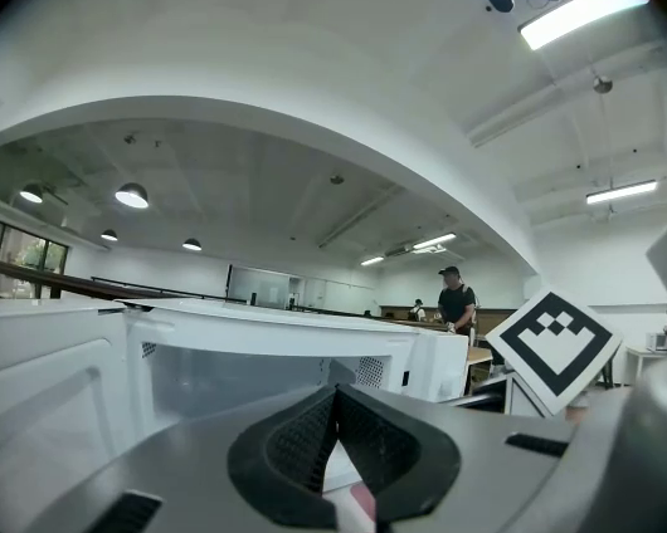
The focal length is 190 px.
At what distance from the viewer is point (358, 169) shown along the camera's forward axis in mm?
3188

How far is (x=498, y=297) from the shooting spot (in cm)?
361.4

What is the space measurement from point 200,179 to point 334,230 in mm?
3648

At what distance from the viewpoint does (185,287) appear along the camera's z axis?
4.757 m

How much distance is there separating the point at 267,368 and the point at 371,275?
244.22 inches

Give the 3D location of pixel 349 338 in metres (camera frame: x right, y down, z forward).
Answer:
(0.018, 0.080, 0.199)

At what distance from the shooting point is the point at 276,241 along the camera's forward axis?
585.4 cm

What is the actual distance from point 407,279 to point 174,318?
6.175 metres

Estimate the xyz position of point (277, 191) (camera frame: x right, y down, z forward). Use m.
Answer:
(-1.240, -1.695, 4.082)

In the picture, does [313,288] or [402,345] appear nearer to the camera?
[402,345]

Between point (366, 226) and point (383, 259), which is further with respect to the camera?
point (383, 259)

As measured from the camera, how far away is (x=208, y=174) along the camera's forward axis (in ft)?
11.269

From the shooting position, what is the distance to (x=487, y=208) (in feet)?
6.347

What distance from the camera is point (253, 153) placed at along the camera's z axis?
3010 millimetres

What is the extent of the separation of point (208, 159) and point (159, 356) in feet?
13.722

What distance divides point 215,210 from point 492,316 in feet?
25.259

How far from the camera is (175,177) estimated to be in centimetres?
338.0

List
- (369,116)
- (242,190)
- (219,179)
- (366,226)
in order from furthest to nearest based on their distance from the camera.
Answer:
(366,226) > (242,190) > (219,179) > (369,116)

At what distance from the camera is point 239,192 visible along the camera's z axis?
162.37 inches

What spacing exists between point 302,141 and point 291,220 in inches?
166.57

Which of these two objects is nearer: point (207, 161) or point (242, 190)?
point (207, 161)

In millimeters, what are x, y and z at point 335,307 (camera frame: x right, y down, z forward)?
(62, 1295, 5895)

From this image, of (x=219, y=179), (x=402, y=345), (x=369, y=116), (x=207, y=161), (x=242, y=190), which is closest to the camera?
(x=402, y=345)
